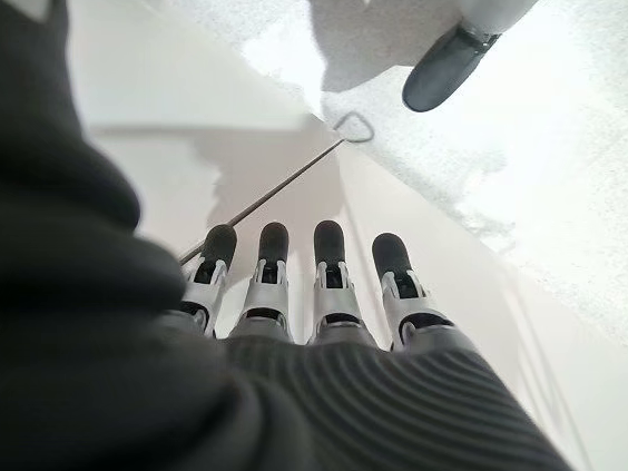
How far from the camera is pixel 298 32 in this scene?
1.670 ft

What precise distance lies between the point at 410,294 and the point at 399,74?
1.656ft

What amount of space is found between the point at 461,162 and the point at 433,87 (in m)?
0.124

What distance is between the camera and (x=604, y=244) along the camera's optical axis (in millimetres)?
550

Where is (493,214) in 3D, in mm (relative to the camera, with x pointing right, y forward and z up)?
(283, 569, 33)

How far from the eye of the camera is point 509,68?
0.504 m

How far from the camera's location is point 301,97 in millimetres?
549

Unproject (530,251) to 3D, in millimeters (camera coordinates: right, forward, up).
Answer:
(341, 573, -25)

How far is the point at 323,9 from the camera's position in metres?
0.493

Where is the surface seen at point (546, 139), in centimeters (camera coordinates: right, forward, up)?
(33.2, 52.5, 13.8)

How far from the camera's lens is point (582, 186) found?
0.533 metres

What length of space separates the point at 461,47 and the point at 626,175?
298 millimetres

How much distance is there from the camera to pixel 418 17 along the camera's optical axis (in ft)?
1.610

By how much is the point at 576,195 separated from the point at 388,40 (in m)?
0.359

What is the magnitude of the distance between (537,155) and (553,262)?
0.171m

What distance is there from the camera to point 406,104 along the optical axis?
0.532 m

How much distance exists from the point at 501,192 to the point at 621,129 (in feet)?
0.528

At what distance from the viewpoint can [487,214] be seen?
570 mm
